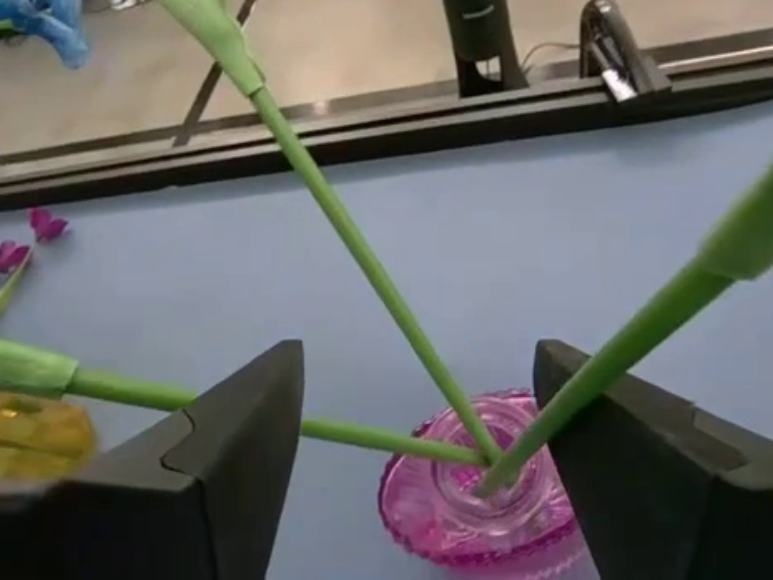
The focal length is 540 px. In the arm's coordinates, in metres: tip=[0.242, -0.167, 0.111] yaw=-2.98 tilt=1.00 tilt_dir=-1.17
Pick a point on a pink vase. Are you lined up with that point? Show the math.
Pink vase: pixel (504, 537)
Spot straight below the gripper: (480, 435)
Offset right in the picture ≈ 0.003 m
Offset up in the picture ≈ -0.025 m
Picture right, in the arm's axes = (cos(yaw), sin(yaw)) = (cos(-2.98), sin(-2.98)) = (-0.987, -0.161)
Picture up, in the arm's axes = (-sin(yaw), cos(yaw)) = (0.161, -0.987)
Move = offset right × picture right + offset up × picture up = 0.003 × (-0.987, -0.161) + (-0.025) × (0.161, -0.987) = (-0.007, 0.024) m
Target = tip + move = (0.242, -0.167) + (-0.007, 0.024) = (0.235, -0.143) m
Distance to move = √((-0.007)² + 0.024²) = 0.025 m
Lined up (within 0.02 m)? 0.025 ≥ 0.02, so no
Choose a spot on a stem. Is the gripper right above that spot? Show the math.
Stem: pixel (695, 286)
Spot straight below the gripper: (480, 435)
Offset right in the picture ≈ 0.040 m
Offset up in the picture ≈ -0.014 m (measured parallel to the ground, though from here the point appears above the landing spot)
Picture right, in the arm's axes = (cos(yaw), sin(yaw)) = (cos(-2.98), sin(-2.98)) = (-0.987, -0.161)
Picture up, in the arm's axes = (-sin(yaw), cos(yaw)) = (0.161, -0.987)
Move = offset right × picture right + offset up × picture up = 0.040 × (-0.987, -0.161) + (-0.014) × (0.161, -0.987) = (-0.042, 0.007) m
Target = tip + move = (0.242, -0.167) + (-0.042, 0.007) = (0.200, -0.160) m
Distance to move = √((-0.042)² + 0.007²) = 0.043 m
Lined up (within 0.02 m)? 0.043 ≥ 0.02, so no
